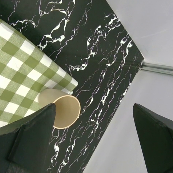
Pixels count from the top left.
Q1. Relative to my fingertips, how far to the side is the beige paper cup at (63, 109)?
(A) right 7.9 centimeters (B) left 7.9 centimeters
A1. B

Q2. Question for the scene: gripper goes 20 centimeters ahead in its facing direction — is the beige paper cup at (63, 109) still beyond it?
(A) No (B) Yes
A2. A

